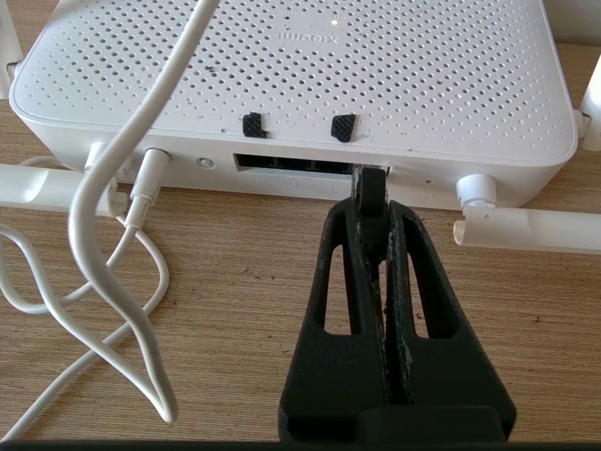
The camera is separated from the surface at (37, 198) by 16 centimetres.
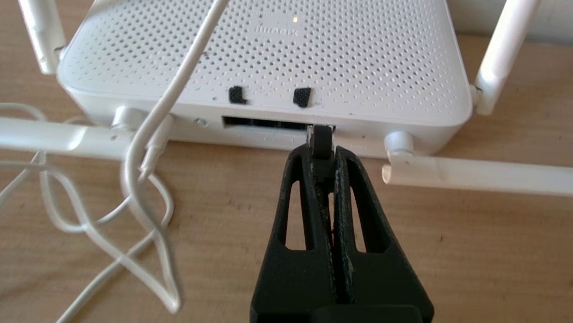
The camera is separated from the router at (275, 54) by 19 centimetres.
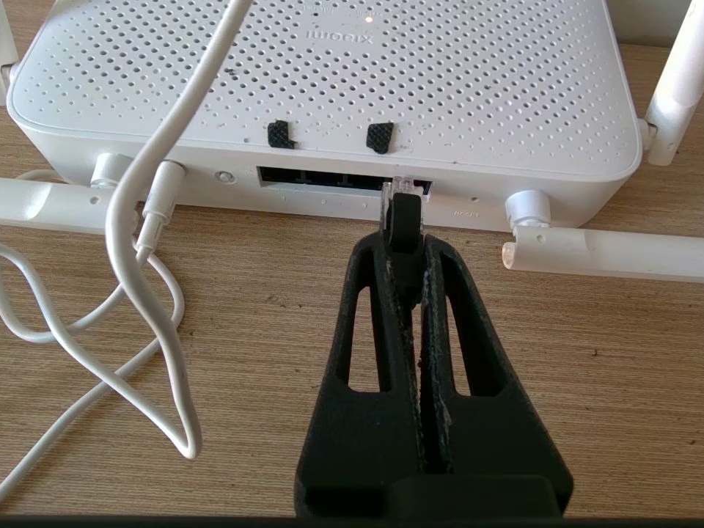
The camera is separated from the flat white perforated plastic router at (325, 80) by 18 centimetres.
